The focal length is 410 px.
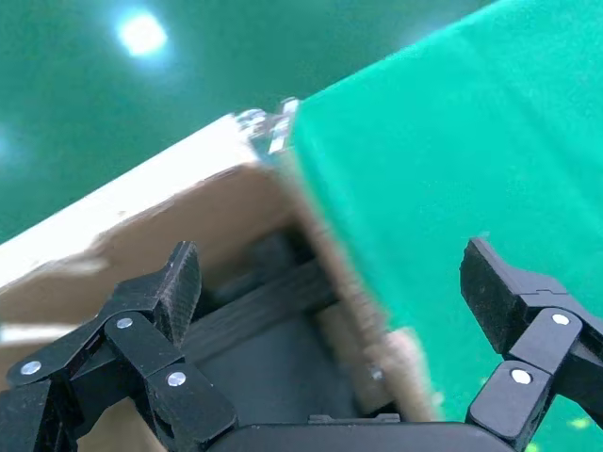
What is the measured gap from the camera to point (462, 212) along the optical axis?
478 mm

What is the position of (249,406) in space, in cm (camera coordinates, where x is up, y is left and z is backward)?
(-20.6, 6.0, -46.5)

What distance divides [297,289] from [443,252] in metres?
0.174

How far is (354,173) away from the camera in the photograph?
50.0cm

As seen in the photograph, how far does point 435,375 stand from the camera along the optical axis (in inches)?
17.31

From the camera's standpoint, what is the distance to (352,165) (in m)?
0.503

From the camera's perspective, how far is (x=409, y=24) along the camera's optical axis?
59.3 centimetres

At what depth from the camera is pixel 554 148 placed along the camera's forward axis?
486 millimetres

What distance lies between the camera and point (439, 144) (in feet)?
1.637

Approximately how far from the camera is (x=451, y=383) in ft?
1.433

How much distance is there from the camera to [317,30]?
1.982 feet

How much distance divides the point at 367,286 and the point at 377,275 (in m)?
0.017

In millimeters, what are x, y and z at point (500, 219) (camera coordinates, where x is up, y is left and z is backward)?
(7, -231, -472)

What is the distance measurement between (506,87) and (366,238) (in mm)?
261

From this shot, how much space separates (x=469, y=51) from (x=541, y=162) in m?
0.169

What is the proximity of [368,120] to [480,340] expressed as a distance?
0.952 feet

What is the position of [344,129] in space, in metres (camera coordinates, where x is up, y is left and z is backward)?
(0.121, -0.054, -0.515)

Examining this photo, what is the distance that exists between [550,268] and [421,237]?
147 mm
